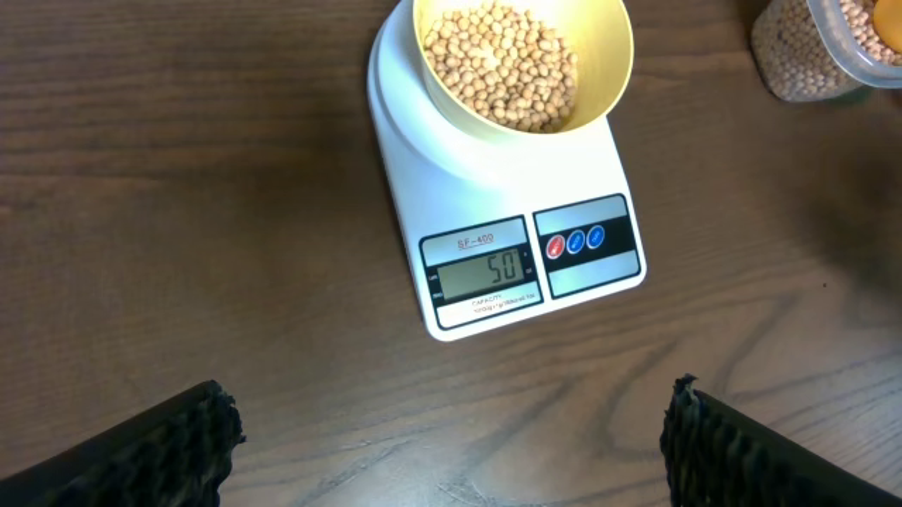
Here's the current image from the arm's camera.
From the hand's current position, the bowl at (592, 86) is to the right.
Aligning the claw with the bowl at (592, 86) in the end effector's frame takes 0.080 metres to the right and 0.043 metres up.
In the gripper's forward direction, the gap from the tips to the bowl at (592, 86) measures 0.209 metres.
